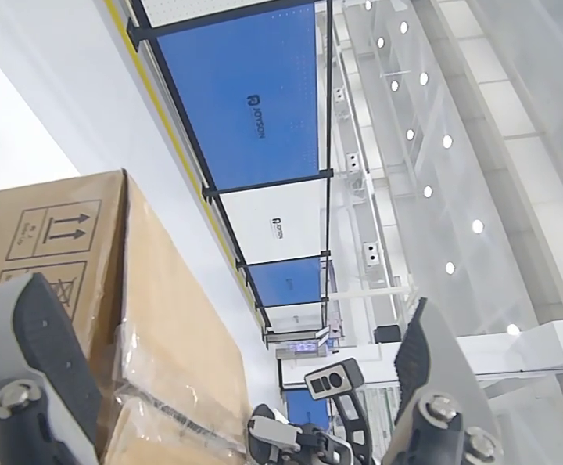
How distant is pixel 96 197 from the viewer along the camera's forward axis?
0.604 feet

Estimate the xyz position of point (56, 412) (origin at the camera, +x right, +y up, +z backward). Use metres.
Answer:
(-0.047, -0.037, -0.068)

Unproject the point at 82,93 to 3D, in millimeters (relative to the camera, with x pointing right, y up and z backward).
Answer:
(-830, 587, -1544)

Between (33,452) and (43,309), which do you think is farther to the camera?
(43,309)

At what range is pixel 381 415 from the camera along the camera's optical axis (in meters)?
7.308

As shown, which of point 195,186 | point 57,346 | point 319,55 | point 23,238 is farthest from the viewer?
point 195,186

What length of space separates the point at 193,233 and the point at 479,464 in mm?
2949

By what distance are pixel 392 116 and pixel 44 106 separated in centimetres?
861.4

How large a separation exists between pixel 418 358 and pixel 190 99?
2711 millimetres

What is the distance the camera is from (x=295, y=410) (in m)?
6.641

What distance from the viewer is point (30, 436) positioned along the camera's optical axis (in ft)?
0.193

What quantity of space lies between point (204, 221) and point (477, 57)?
282.00 inches

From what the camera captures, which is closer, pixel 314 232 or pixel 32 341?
pixel 32 341

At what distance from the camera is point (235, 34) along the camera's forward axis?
89.36 inches

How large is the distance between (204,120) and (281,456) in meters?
2.651

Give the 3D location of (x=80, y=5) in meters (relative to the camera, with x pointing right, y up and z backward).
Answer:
(-0.862, 0.976, -1.604)

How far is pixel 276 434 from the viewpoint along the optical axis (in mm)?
337

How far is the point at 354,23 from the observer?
9304mm

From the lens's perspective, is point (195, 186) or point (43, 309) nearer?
point (43, 309)

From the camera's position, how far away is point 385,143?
8799 mm

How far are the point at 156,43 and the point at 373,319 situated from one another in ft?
21.144

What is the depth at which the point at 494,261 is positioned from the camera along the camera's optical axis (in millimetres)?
7457

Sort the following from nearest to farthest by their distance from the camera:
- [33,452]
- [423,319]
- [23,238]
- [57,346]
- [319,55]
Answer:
1. [33,452]
2. [57,346]
3. [423,319]
4. [23,238]
5. [319,55]
